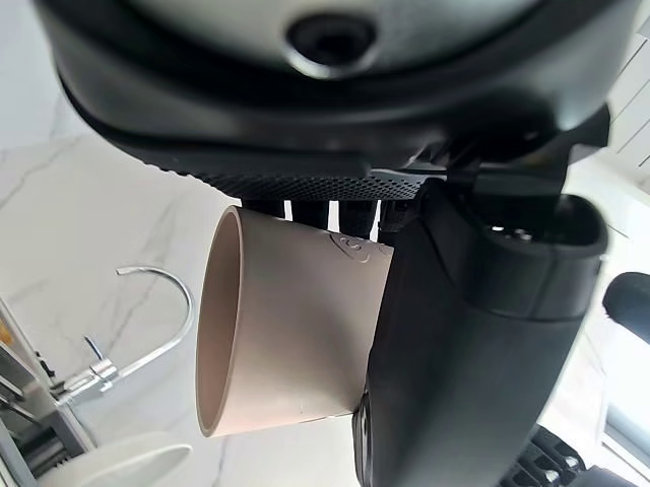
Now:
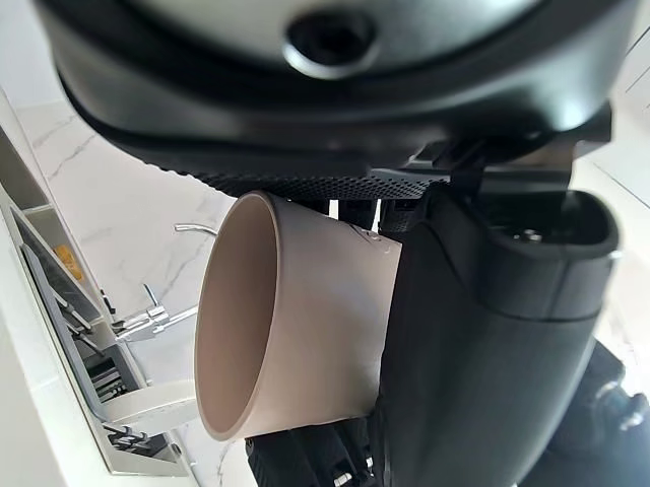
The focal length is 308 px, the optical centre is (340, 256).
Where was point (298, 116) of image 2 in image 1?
on the gripper
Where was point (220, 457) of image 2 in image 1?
out of view
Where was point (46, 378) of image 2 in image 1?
out of view
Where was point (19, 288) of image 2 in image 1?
out of view
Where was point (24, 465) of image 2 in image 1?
out of view
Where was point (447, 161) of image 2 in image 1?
on the gripper
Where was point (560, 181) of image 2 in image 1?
on the gripper
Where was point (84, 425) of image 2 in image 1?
out of view
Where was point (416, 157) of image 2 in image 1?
on the gripper
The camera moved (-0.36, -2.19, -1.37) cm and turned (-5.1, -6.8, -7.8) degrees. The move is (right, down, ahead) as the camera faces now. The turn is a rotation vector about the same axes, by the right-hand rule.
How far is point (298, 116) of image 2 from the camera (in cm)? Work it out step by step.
Same point in image 1: it moves with the camera, so can't triangulate
Depth ≈ 5.2 cm
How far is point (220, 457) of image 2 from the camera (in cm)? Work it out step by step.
Same point in image 1: out of view, so can't triangulate
Depth ≈ 61.4 cm
